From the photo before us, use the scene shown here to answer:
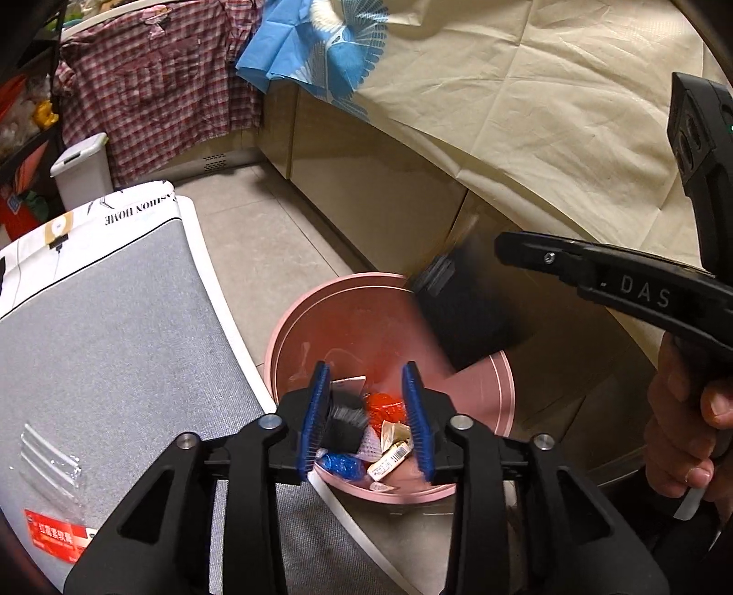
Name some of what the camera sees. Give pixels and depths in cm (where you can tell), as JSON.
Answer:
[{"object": "black elastic band", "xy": [344, 421]}, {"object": "grey-topped table", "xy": [115, 343]}, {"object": "red packet", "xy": [51, 536]}, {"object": "pink bin", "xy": [486, 403], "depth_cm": 27.9}, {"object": "clear plastic strip", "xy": [51, 458]}]

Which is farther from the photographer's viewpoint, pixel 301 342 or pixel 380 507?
pixel 380 507

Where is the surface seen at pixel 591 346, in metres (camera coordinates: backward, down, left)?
(-0.261, 0.059, -0.275)

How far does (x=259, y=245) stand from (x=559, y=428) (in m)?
0.806

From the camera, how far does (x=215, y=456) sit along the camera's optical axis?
5.9 centimetres

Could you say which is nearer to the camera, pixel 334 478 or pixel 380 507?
pixel 334 478

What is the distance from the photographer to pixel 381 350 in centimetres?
40.8

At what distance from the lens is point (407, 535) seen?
0.343m

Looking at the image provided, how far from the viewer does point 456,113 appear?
0.256m

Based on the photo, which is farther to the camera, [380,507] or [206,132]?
[206,132]

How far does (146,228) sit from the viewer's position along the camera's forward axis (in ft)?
0.829

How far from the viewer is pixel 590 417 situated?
28.2 centimetres

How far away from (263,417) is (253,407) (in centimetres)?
9.8

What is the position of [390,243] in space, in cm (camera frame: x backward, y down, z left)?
(-53.5, -10.5, -4.4)

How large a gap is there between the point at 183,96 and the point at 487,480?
115.8cm

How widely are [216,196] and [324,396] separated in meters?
1.027

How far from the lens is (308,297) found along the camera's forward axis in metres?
0.285

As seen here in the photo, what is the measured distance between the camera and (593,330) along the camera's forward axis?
256 millimetres
